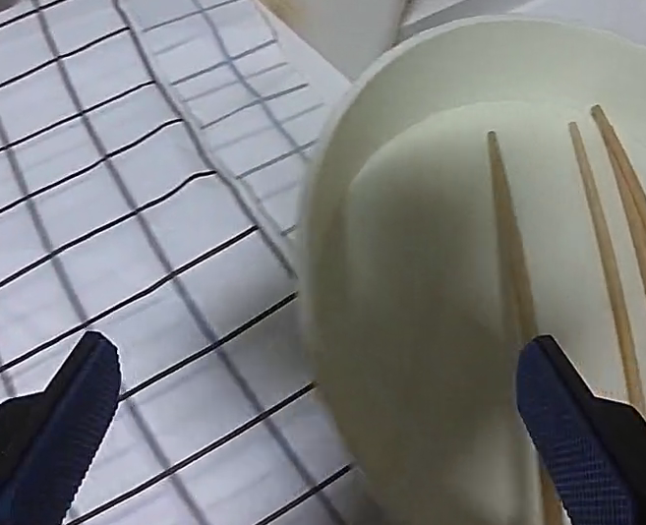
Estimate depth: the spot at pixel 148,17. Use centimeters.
Measured from the camera, the spot at pixel 148,17 is 33.4 centimeters away.
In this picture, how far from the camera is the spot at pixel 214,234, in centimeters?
Seen from the camera, the spot at pixel 214,234 lies at a depth of 28.6 centimeters.
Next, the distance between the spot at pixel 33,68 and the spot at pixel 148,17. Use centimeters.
From the spot at pixel 33,68 to the spot at pixel 148,17 it is 7.7 centimeters.
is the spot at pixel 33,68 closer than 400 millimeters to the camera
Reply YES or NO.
YES
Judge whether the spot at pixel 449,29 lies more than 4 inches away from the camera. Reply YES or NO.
YES
